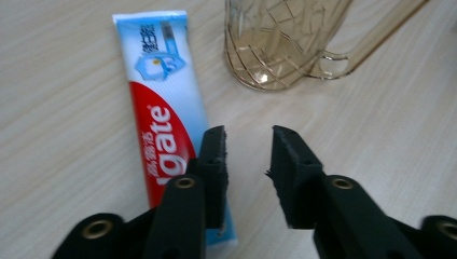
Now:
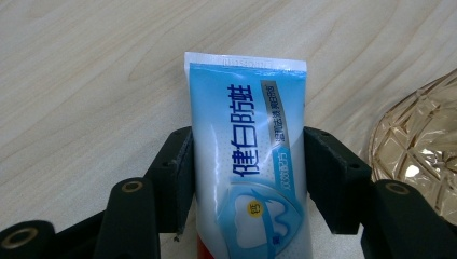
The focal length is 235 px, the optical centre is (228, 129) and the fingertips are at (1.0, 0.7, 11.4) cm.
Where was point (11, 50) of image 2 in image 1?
out of view
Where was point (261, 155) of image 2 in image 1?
[159, 44]
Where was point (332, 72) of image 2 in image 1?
[206, 18]
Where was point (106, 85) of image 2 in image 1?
[66, 26]
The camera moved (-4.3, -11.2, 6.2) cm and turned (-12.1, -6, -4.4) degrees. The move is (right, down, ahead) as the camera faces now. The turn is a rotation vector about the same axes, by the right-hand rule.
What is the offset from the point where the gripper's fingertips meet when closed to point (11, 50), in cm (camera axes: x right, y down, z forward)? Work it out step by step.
Same point in image 1: out of view, so can't triangulate
Depth by eye ≈ 12.5 cm
Right of the camera ≈ -11.7 cm
Down from the camera ≈ -4.3 cm
From the fingertips = (right, down, depth) − fingertips = (-11.7, -4.3, 12.5) − (1.0, 0.7, 11.4) = (-12.7, -5.0, 1.1) cm
Between the fingers? no
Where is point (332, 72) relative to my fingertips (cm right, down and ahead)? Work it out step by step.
Same point in image 1: (206, 18)
Lens distortion: small
Corrected for the turn = (206, 18) rotated by (12.1, 6, 4.4) degrees = (241, -51)
Parallax in y = -51 − 72 = -123 px
Pixels from centre = -51 − 129 = -180 px
Depth = (focal length × move down − pixels from centre × move ahead) / parallax = (235 × (-11.2) − (-180) × 6.2) / (-123) = (-2632 − (-1116)) / (-123) = -1516 / (-123) = 12.3 cm
Right of the camera = (x − centre x) × depth / focal length = (332 − 228) × 12.3 / 235 = 5.4 cm
Down from the camera = (y − centre y) × depth / focal length = (72 − 129) × 12.3 / 235 = -3.0 cm
From the fingertips = (right, down, depth) − fingertips = (5.4, -3.0, 12.3) − (1.0, 0.7, 11.4) = (4.4, -3.7, 0.9) cm
Between the fingers? no
